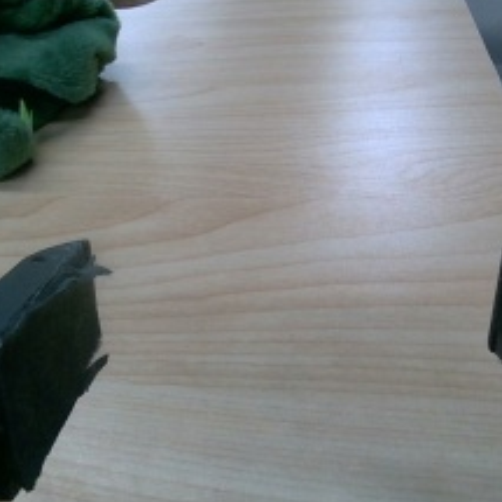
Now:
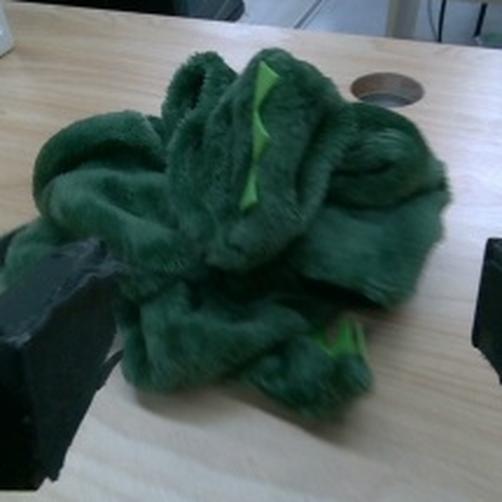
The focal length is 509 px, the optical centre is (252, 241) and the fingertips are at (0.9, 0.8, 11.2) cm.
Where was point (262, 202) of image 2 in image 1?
out of view
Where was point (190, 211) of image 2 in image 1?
out of view
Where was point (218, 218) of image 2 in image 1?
out of view
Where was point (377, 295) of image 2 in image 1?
[40, 82]
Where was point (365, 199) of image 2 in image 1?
[29, 20]
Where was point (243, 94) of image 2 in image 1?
out of view
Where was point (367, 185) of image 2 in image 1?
[28, 9]
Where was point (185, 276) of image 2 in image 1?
out of view
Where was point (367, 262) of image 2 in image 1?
[31, 61]
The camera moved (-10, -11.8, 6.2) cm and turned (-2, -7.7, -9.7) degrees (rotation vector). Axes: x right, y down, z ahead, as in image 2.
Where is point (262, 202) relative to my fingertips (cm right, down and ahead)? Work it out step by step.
In image 1: out of view, so can't triangulate
Estimated depth ≈ 17.2 cm
Right of the camera = (x - centre x) · depth / focal length = (262 - 252) · 17.2 / 509 = 0.3 cm
Down from the camera = (y - centre y) · depth / focal length = (202 - 241) · 17.2 / 509 = -1.3 cm
From the fingertips = (right, down, depth) - fingertips = (0.3, -1.3, 17.2) - (0.9, 0.8, 11.2) = (-0.6, -2.1, 6.0) cm
Between the fingers? no
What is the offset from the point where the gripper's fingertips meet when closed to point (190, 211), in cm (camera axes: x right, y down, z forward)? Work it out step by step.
In image 1: out of view, so can't triangulate
Estimated depth ≈ 19.1 cm
Right of the camera = (x - centre x) · depth / focal length = (190 - 252) · 19.1 / 509 = -2.3 cm
Down from the camera = (y - centre y) · depth / focal length = (211 - 241) · 19.1 / 509 = -1.1 cm
From the fingertips = (right, down, depth) - fingertips = (-2.3, -1.1, 19.1) - (0.9, 0.8, 11.2) = (-3.2, -1.9, 7.9) cm
Between the fingers? no
